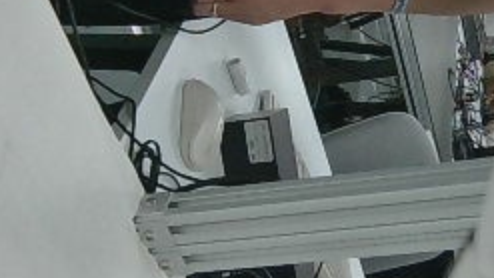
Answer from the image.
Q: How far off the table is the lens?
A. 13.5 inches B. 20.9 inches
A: A
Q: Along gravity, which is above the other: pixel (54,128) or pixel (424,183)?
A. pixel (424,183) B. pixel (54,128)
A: A
